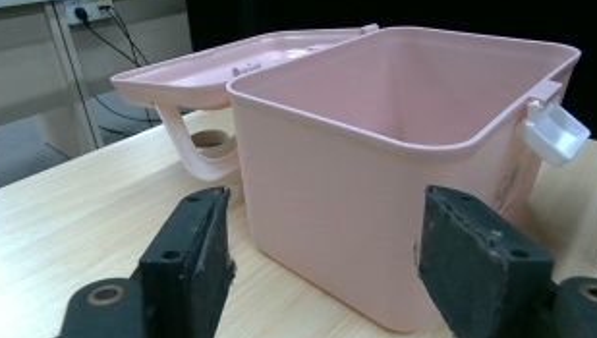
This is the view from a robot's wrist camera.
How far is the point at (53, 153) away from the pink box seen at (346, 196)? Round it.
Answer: 199 centimetres
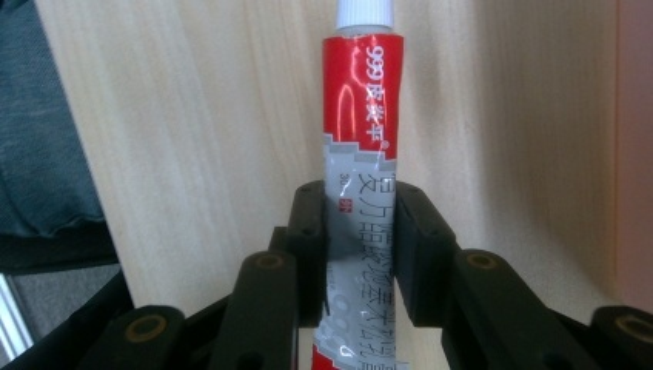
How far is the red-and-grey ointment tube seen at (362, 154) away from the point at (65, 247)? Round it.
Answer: 33 centimetres
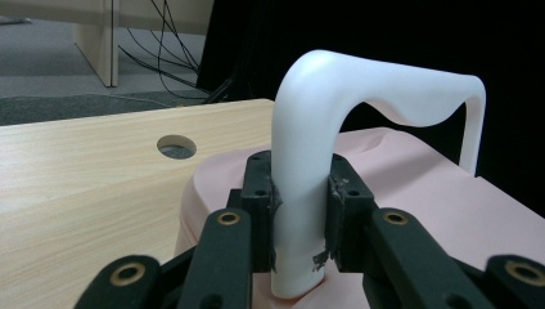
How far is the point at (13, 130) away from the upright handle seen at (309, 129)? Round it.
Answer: 36 centimetres
